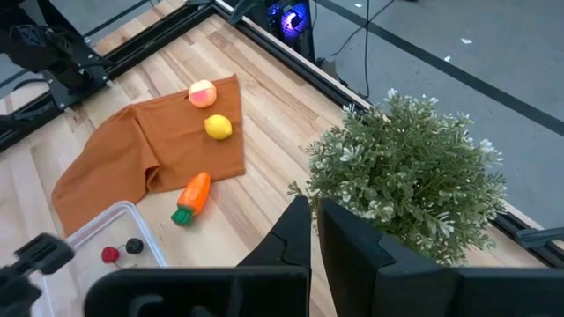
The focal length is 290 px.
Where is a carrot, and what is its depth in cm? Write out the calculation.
Pixel: (195, 194)
Opposite edges: (180, 224), (206, 172)
Span in pixels = √((206 - 180)² + (224 - 172)²) = 58 px
Actual span ≈ 9.0 cm
Depth = focal length · actual span / span in pixels = 290 · 9.0 / 58 = 45.0 cm
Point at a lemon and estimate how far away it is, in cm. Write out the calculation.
Pixel: (216, 123)
Opposite edges: (212, 115), (224, 138)
Span in pixels = √((224 - 212)² + (138 - 115)²) = 26 px
Actual span ≈ 4.6 cm
Depth = focal length · actual span / span in pixels = 290 · 4.6 / 26 = 51.3 cm
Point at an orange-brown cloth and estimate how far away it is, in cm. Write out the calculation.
Pixel: (150, 148)
Opposite edges: (55, 185), (242, 119)
Span in pixels = √((242 - 55)² + (185 - 119)²) = 198 px
Actual span ≈ 36.2 cm
Depth = focal length · actual span / span in pixels = 290 · 36.2 / 198 = 53.0 cm
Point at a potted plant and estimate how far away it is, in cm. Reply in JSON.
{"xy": [398, 166], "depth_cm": 24.1}
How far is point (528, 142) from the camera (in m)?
1.266
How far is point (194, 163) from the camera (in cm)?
51.3
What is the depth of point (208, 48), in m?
0.663
